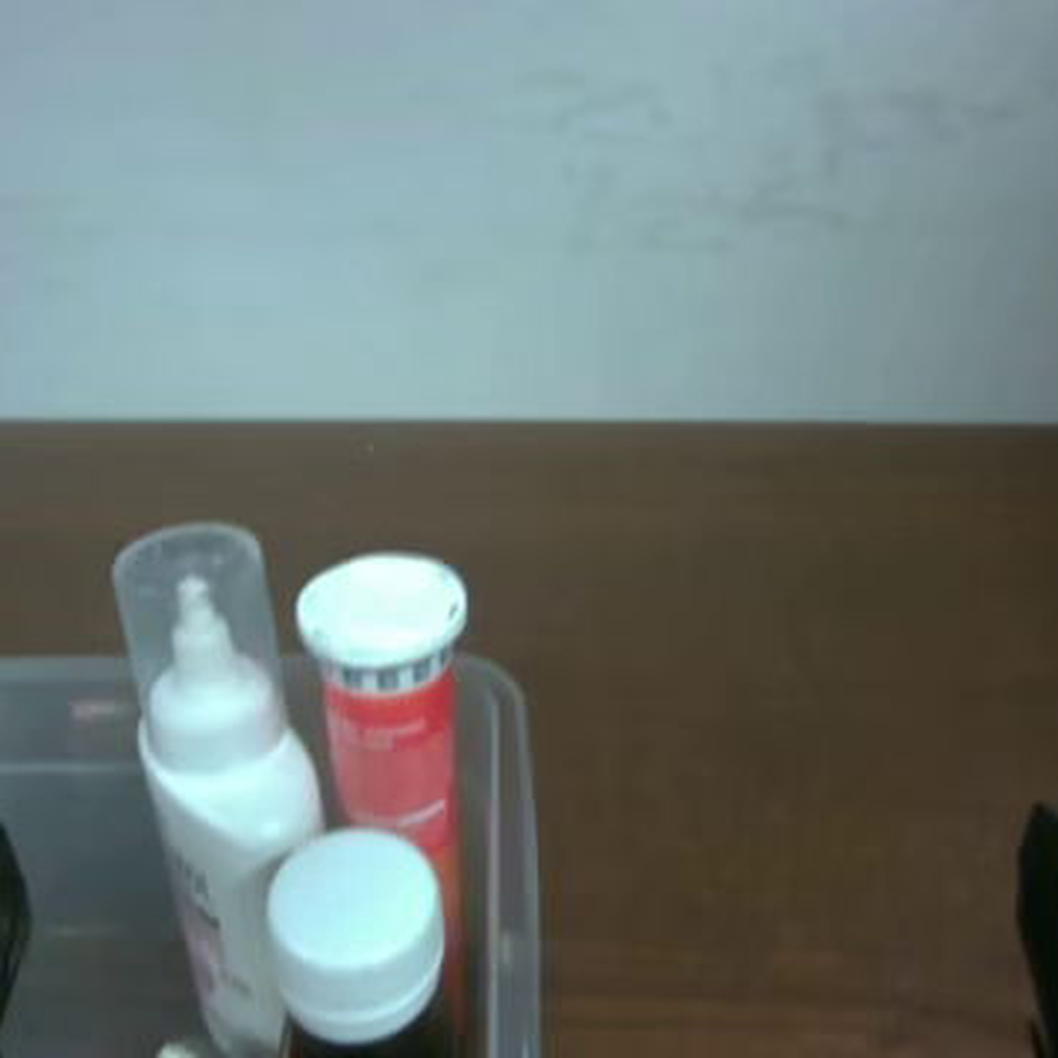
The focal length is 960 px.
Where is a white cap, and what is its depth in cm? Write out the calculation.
Location: (357, 921)
Endpoints: (274, 947), (440, 925)
Span in the image = √((440 − 274)² + (947 − 925)²) = 167 px
Physical span ≈ 2.8 cm
Distance = focal length × physical span ÷ span in the image = 960 × 2.8 ÷ 167 = 16.1 cm
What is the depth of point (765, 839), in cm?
31.8
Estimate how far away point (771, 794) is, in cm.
33.6
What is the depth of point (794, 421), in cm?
63.1
